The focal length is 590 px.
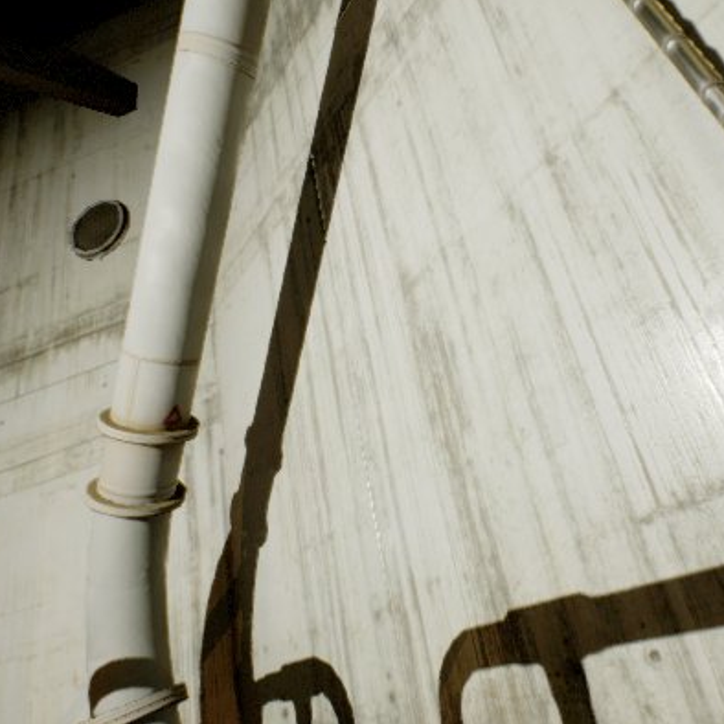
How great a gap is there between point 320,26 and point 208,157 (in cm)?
216

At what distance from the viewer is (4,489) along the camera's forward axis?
6.99m

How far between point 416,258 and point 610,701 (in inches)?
98.1

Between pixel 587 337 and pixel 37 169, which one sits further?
pixel 37 169

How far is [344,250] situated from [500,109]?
169cm

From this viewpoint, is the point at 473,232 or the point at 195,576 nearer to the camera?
the point at 473,232

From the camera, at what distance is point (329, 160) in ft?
15.6

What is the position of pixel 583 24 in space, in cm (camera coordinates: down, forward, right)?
(-166, 264, 108)

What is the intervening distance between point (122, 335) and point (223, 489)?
7.76 ft

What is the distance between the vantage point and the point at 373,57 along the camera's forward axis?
169 inches

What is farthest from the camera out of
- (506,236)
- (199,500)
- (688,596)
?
(199,500)

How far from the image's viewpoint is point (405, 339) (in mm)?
3692

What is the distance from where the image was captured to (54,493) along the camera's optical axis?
264 inches

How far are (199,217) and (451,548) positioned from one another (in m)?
2.59

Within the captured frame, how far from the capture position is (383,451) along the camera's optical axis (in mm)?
3799

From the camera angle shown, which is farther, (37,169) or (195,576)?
(37,169)

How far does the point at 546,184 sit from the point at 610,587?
6.09 ft

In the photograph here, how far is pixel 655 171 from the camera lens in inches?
89.5

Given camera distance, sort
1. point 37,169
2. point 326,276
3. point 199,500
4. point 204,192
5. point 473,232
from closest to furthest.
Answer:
point 473,232 < point 204,192 < point 326,276 < point 199,500 < point 37,169

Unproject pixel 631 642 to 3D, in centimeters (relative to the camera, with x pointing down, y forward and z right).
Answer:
(109, 227, 107)

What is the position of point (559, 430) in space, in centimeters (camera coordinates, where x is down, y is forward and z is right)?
(31, 263, 91)

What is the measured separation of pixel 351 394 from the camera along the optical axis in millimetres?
4171

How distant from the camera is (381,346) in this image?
391cm
